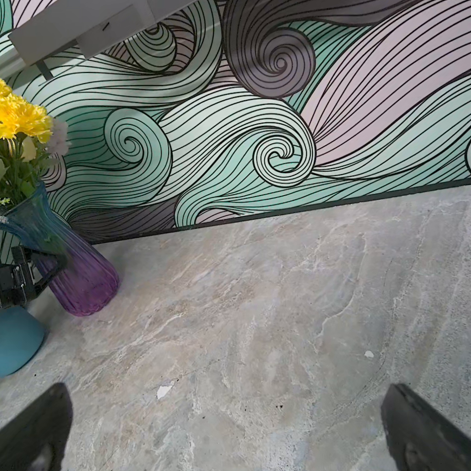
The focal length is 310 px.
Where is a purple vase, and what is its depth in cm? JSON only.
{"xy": [83, 286], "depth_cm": 55.6}
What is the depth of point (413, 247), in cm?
41.8
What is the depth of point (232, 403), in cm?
35.3
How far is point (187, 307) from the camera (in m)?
0.494
